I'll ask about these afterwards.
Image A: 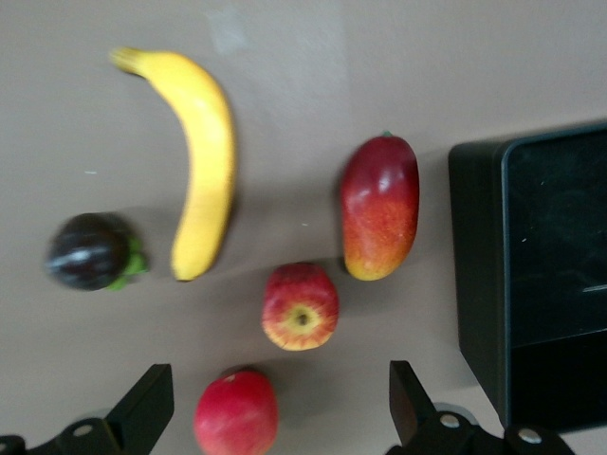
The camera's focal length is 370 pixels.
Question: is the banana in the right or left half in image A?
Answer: Left

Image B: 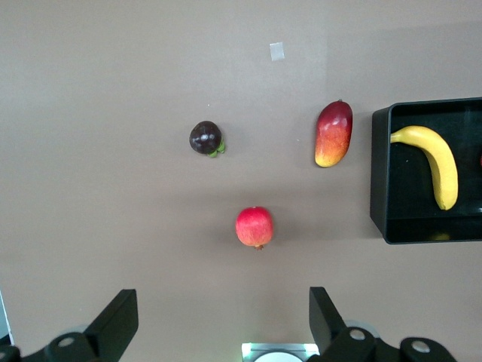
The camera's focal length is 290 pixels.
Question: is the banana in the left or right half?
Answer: Right

